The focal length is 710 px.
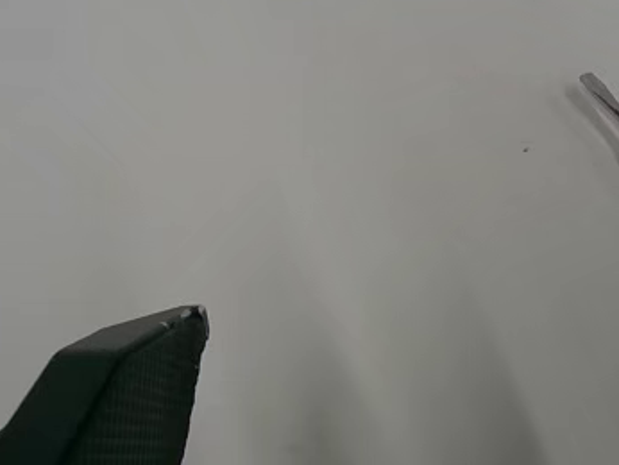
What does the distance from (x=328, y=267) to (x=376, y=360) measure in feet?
0.080

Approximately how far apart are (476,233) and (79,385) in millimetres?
105

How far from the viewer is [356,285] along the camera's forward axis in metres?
0.155

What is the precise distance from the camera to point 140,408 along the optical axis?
7.8 cm

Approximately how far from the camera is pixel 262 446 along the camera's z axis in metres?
0.142

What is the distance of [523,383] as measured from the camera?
0.455ft

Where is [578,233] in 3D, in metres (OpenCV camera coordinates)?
(0.060, 0.000, 0.152)

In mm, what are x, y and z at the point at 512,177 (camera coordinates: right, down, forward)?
(47, -13, 161)

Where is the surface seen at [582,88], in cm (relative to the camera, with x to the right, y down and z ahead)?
(6.7, -3.6, 16.9)

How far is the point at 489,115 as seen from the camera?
17.0cm

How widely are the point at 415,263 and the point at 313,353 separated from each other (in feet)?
0.098

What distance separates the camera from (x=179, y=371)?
0.094 meters

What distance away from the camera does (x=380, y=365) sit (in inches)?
5.74

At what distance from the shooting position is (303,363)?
0.488ft

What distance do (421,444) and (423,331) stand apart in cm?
2.4

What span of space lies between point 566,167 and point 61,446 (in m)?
0.131

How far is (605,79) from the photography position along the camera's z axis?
0.554 feet
